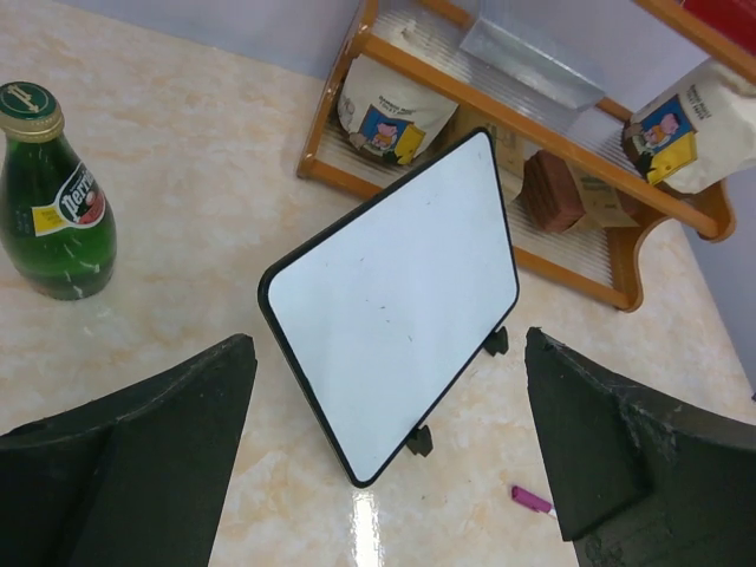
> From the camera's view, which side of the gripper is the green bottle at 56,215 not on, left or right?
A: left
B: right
B: right
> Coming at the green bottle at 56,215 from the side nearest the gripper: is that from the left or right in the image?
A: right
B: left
A: right
